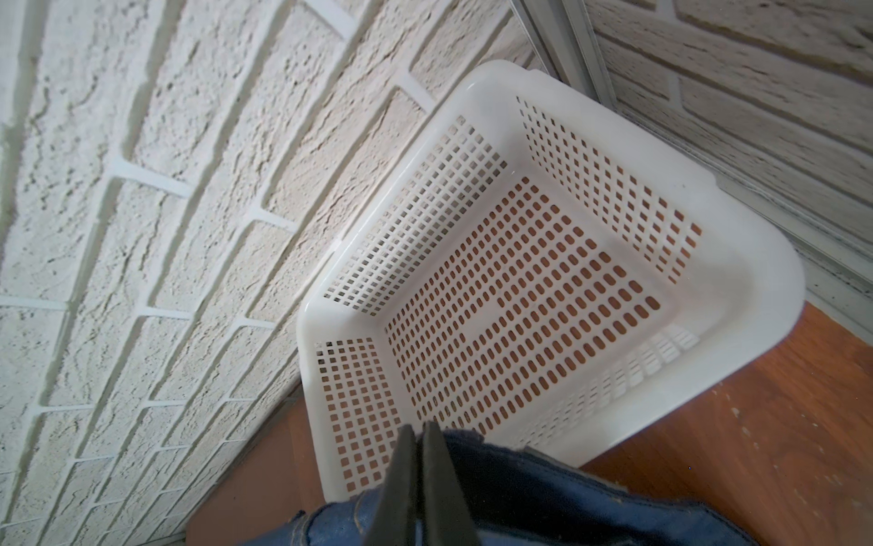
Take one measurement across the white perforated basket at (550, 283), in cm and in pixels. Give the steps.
Actual size ≈ 27.9 cm
Edge pixels: (360, 219), (642, 427)
Apparent size = sqrt((642 - 360)^2 + (427 - 219)^2) = 350 px
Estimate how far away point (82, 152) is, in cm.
20.0
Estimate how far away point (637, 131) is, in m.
0.17
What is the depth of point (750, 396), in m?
0.19
